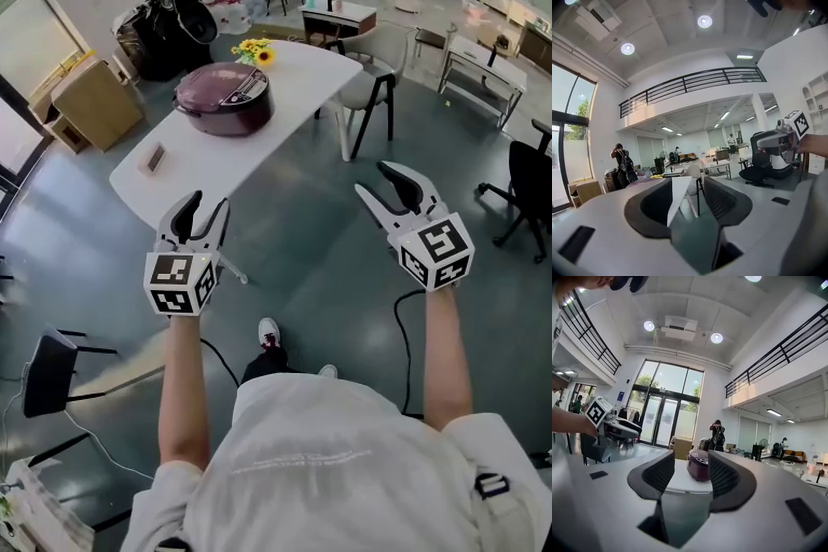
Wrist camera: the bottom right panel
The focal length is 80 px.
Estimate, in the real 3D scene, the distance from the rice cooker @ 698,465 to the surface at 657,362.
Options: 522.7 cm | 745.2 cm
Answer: 522.7 cm
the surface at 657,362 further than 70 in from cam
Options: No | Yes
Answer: Yes
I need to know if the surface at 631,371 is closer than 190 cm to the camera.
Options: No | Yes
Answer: No
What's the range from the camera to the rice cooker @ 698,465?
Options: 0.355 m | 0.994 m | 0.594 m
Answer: 0.594 m
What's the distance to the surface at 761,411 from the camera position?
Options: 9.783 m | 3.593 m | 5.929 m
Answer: 3.593 m
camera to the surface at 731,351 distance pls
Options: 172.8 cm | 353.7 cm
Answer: 353.7 cm
